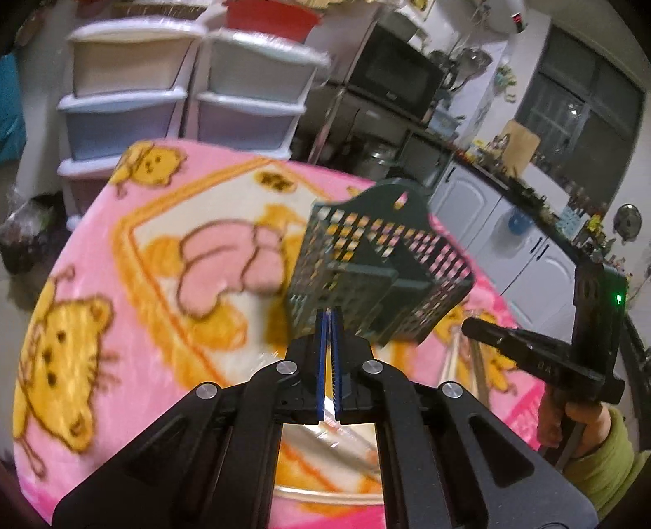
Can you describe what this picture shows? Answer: A black gripper faces a table with a pink and yellow cartoon-patterned cover, holding a dark green plastic basket and some utensils, in a kitchen with stacked plastic tubs, white cabinets and a person's hand holding a black device on the right.
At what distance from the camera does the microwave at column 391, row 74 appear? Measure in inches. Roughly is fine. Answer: 27 inches
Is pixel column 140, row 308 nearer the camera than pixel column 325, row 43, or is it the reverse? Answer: pixel column 140, row 308
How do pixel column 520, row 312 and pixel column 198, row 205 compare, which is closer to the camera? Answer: pixel column 198, row 205
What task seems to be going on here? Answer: Someone seems to be using hand-held grippers to handle the utensils and the green basket on the table.
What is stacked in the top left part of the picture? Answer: Plastic storage tubs with white lids
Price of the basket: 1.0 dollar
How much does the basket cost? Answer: The basket costs 1.0 dollar.
